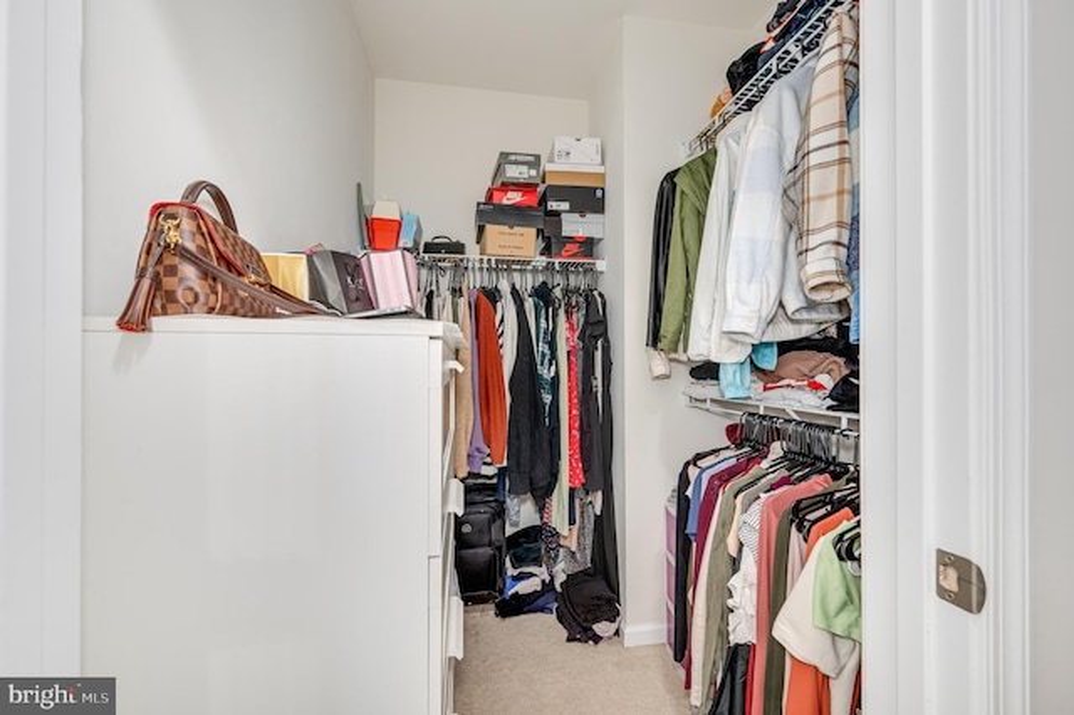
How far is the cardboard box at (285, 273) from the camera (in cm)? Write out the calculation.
Opposite edges: (303, 252), (303, 300)
Actual size ≈ 10.5 cm
Size in pixels = 300 − 252 = 48 px
Focal length ≈ 460 px
Depth = focal length × actual size / size in pixels = 460 × 10.5 / 48 = 100.6 cm
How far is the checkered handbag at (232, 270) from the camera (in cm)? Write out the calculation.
Opposite edges: (120, 313), (330, 313)
Actual size ≈ 30.1 cm
Size in pixels = 330 − 120 = 210 px
Depth = focal length × actual size / size in pixels = 460 × 30.1 / 210 = 65.9 cm
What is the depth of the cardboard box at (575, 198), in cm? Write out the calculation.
Opposite edges: (539, 200), (604, 199)
Actual size ≈ 31.1 cm
Size in pixels = √((604 − 539)² + (200 − 199)²) = 65 px
Depth = focal length × actual size / size in pixels = 460 × 31.1 / 65 = 220.1 cm
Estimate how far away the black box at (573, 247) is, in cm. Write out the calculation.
Opposite edges: (543, 246), (597, 249)
Actual size ≈ 26.6 cm
Size in pixels = √((597 − 543)² + (249 − 246)²) = 54 px
Depth = focal length × actual size / size in pixels = 460 × 26.6 / 54 = 226.6 cm
